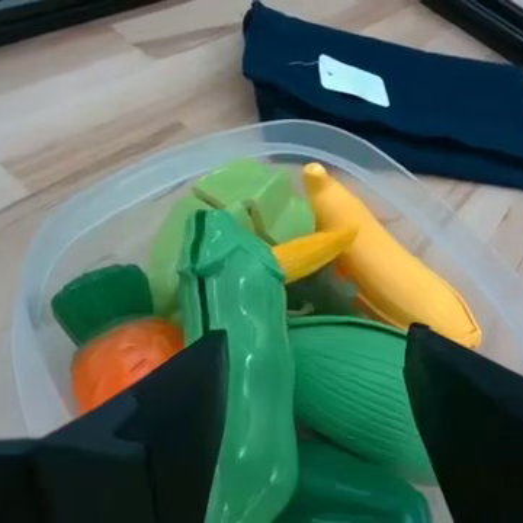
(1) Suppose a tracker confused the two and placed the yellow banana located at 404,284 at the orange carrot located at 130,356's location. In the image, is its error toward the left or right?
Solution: left
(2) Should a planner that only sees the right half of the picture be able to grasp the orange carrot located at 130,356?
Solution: no
